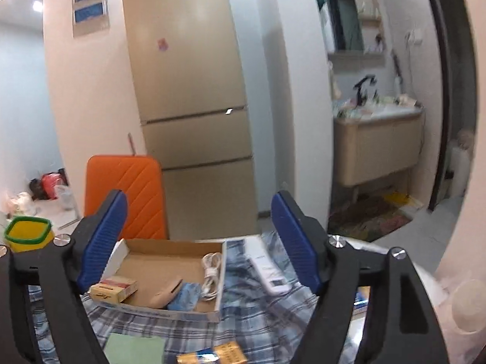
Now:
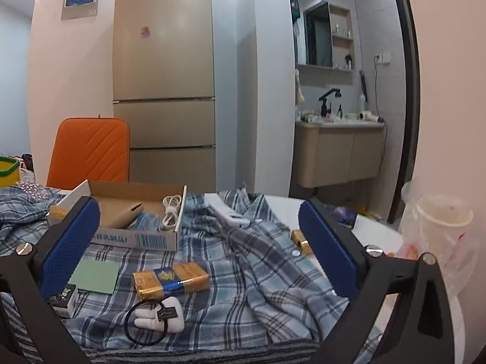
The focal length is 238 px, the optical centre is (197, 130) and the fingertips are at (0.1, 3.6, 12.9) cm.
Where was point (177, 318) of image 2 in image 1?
out of view
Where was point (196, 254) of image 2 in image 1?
[237, 326]
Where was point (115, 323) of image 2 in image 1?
out of view
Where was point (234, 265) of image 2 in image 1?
[273, 338]
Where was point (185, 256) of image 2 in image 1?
[226, 330]
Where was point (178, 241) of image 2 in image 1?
[220, 310]
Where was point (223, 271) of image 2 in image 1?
[262, 344]
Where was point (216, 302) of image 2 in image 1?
out of view
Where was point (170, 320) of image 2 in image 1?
out of view
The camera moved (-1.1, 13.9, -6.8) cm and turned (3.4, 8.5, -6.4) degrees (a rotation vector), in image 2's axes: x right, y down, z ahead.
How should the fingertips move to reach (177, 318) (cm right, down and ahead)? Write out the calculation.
Same point in image 1: out of view, so can't triangulate
Depth by eye ≈ 18.0 cm
Right of the camera ≈ -2.0 cm
Down from the camera ≈ 18.6 cm
Offset = (right, down, depth) − fingertips = (-2.0, 18.6, 18.0) − (0.1, 3.6, 12.9) = (-2.1, 15.0, 5.1) cm
If I closed now, would that point be between the fingertips? no
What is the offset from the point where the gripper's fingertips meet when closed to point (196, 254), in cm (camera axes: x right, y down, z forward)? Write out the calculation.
Same point in image 1: (237, 326)
Lens distortion: too large to triangulate
Depth by eye ≈ 32.7 cm
Right of the camera ≈ -0.1 cm
Down from the camera ≈ 19.0 cm
Offset = (right, down, depth) − fingertips = (-0.1, 19.0, 32.7) − (0.1, 3.6, 12.9) = (-0.2, 15.4, 19.8) cm
If I closed now, would that point be between the fingertips? no
